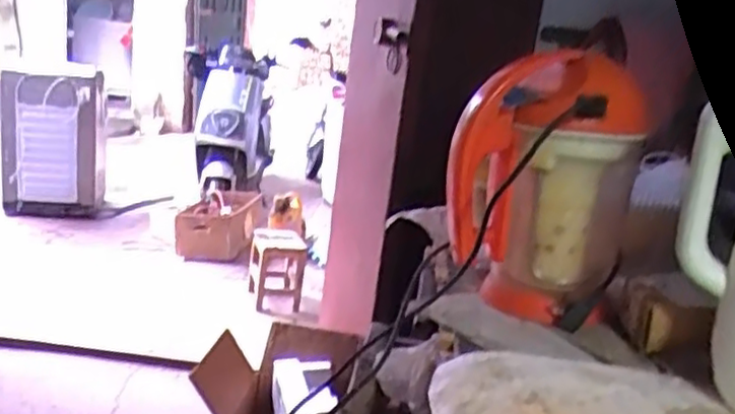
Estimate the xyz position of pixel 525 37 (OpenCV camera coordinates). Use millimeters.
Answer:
(373, -401, 1719)

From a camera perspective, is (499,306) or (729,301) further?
(499,306)

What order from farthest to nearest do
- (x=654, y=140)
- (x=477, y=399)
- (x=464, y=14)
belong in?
(x=464, y=14) > (x=654, y=140) > (x=477, y=399)

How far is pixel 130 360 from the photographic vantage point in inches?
88.42

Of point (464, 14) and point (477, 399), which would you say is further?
point (464, 14)

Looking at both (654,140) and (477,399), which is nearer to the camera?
(477,399)

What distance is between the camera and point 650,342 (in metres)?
0.730

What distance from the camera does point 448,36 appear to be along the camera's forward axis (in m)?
1.501

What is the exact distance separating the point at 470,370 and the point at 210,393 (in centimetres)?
97.2

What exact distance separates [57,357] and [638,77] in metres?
1.767

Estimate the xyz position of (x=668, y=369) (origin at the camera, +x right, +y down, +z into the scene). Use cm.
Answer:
(29.4, 15.9, 71.1)

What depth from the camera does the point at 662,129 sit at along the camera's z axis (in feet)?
4.225

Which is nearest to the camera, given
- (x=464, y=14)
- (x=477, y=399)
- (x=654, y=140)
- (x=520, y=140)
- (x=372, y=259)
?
(x=477, y=399)

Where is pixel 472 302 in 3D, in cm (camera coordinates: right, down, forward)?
(12.4, 11.4, 86.2)

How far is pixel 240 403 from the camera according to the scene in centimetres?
151.1

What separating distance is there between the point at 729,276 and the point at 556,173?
20.9 cm

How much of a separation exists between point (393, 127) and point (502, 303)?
87.1 centimetres

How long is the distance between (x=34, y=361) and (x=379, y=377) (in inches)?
67.49

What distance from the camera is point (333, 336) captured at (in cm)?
158.6

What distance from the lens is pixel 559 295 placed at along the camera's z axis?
0.799 metres

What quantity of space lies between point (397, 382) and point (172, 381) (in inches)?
62.73

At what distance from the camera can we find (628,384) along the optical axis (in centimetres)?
65.4

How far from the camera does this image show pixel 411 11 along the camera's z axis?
5.132ft
